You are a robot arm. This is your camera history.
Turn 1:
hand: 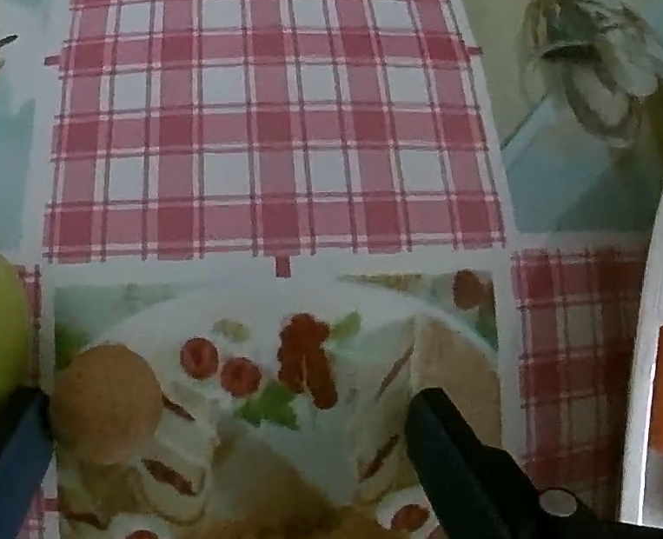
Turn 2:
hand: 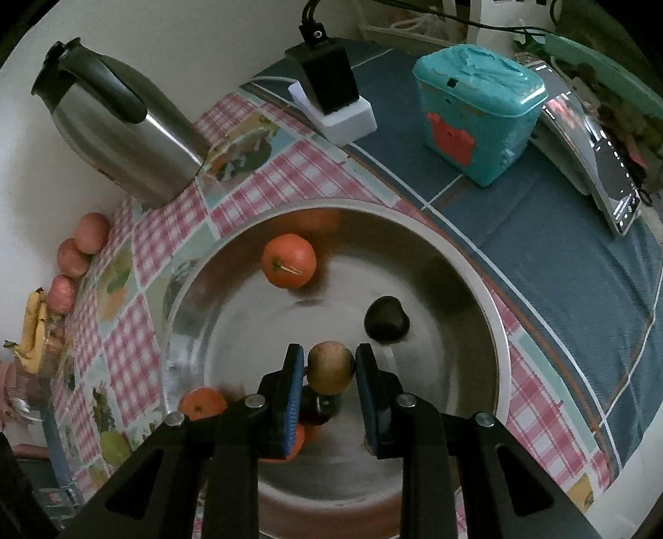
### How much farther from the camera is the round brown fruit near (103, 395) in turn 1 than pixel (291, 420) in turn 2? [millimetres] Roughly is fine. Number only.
33

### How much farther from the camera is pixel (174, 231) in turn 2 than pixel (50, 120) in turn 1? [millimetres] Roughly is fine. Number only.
129

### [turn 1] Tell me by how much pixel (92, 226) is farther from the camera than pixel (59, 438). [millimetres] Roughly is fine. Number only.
21

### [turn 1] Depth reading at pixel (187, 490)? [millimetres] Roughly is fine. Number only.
118

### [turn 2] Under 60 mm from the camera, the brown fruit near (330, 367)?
No

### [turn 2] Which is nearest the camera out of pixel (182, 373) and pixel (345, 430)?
pixel (345, 430)

